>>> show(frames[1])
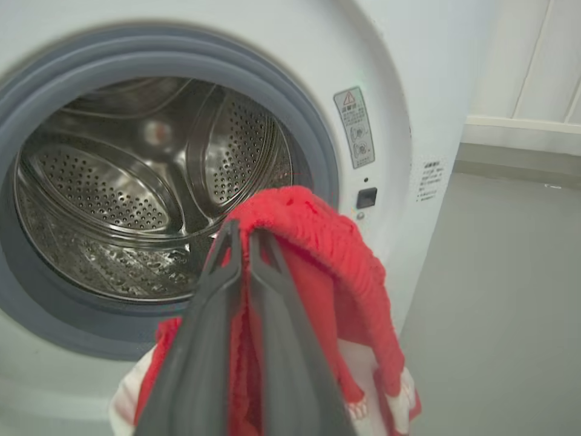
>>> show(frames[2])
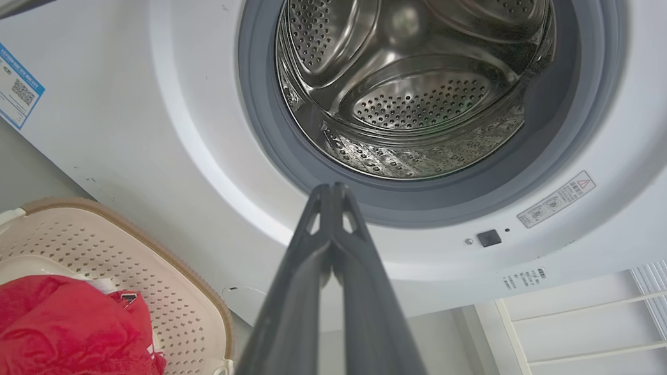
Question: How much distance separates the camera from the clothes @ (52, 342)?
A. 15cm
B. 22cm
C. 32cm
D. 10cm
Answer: C

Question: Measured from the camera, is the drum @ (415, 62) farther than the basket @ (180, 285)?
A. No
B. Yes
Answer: B

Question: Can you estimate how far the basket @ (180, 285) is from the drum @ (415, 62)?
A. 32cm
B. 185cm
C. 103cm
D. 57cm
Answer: D

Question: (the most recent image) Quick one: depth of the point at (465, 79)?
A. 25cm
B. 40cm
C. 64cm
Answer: C

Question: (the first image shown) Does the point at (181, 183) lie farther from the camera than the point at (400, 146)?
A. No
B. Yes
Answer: B

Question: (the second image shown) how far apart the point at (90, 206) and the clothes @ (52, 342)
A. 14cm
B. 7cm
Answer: A

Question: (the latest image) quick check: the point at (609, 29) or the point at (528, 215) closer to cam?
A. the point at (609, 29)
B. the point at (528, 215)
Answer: A

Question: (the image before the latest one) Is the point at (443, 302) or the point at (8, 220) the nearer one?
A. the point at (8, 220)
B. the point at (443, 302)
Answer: A

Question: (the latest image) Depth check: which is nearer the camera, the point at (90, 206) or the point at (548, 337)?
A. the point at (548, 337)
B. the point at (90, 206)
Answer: B

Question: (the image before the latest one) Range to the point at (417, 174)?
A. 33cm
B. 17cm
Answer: A

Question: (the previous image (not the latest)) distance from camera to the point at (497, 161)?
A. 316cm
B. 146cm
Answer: B

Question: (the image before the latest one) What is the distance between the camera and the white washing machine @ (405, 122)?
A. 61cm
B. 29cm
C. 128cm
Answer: B

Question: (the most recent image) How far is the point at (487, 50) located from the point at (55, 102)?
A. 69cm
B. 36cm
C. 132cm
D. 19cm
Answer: A

